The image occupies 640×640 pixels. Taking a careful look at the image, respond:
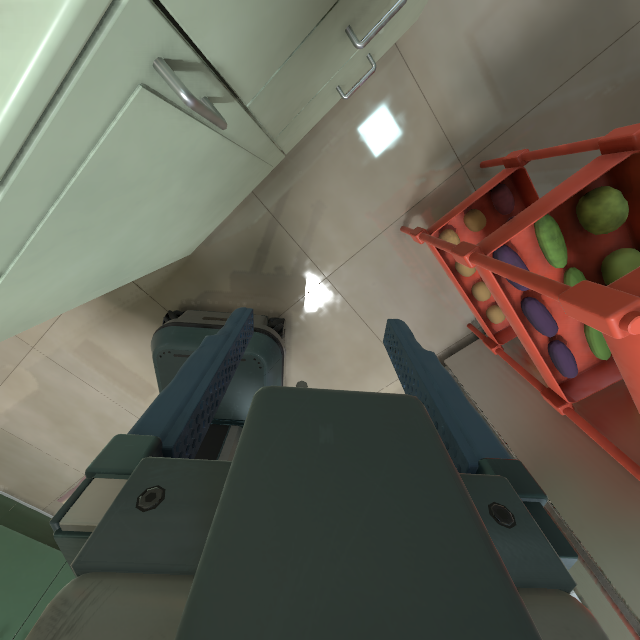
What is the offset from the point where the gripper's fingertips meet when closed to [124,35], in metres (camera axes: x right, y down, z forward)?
(-0.124, -0.184, 0.004)

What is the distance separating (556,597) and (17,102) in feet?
0.97

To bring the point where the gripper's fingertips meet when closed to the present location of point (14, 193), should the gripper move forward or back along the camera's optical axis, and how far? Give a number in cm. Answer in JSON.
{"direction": "forward", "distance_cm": 3.8}

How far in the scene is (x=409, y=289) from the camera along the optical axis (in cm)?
110.5

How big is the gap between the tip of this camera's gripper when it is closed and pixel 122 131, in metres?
0.25

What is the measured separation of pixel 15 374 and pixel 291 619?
6.256ft

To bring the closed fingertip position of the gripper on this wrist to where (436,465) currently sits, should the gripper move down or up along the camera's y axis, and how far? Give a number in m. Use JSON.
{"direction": "down", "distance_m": 0.016}

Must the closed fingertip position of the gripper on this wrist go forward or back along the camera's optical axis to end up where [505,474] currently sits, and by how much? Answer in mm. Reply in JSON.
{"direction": "back", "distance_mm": 97}

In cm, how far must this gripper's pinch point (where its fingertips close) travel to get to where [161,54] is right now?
23.8

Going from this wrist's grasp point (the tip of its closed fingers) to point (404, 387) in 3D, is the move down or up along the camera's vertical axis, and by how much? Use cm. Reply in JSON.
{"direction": "down", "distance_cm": 2.9}

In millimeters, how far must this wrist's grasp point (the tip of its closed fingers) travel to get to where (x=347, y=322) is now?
1004

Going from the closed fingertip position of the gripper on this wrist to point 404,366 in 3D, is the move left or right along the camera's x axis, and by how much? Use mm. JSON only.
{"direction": "right", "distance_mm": 41}

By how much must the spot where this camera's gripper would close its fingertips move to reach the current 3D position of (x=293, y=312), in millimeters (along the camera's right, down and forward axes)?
(-111, -35, 977)

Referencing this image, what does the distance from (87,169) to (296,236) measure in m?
0.81

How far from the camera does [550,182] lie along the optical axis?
0.94 metres

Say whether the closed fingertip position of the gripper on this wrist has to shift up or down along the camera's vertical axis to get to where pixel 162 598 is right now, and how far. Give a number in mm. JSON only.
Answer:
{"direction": "down", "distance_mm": 36}

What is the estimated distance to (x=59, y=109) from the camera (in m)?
0.18

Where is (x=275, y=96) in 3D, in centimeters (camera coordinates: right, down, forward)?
(-6.9, -34.7, 42.3)

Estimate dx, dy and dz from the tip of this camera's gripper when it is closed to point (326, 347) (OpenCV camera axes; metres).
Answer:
(0.029, 0.119, 1.048)

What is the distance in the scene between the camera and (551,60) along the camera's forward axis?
809mm
